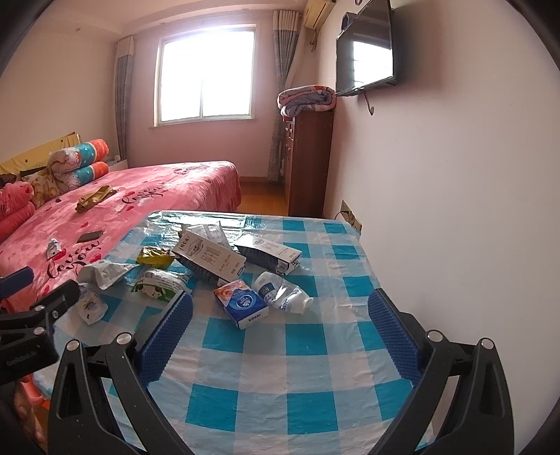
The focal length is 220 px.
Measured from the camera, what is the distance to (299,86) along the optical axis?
222.8cm

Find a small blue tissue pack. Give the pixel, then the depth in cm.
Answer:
(241, 302), 29.6 cm

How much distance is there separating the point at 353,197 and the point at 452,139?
79.2 cm

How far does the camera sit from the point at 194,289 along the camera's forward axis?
13.46 inches

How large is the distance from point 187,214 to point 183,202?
0.400 metres

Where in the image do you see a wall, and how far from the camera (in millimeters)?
(455, 192), 424 millimeters

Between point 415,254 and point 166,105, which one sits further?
point 166,105

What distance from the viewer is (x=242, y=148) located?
2.653m

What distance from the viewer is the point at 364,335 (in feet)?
0.925

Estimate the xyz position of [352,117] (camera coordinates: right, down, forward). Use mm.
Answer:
(428, -696, 1134)

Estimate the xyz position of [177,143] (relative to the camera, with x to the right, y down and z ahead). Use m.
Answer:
(-1.429, -1.213, 2.542)

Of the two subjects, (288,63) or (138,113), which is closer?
(288,63)

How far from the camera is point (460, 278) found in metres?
0.395

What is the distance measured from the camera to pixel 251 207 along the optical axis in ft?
6.922

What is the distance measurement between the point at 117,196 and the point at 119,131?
222.7 cm

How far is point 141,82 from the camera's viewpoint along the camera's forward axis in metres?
2.025

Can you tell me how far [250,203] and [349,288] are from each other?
1.912m

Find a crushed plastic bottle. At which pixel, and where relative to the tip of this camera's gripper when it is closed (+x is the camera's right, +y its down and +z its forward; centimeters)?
(283, 292), offset (0.2, 6.0, 20.6)

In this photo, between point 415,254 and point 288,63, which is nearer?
point 415,254

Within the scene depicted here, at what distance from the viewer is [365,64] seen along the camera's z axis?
723 mm
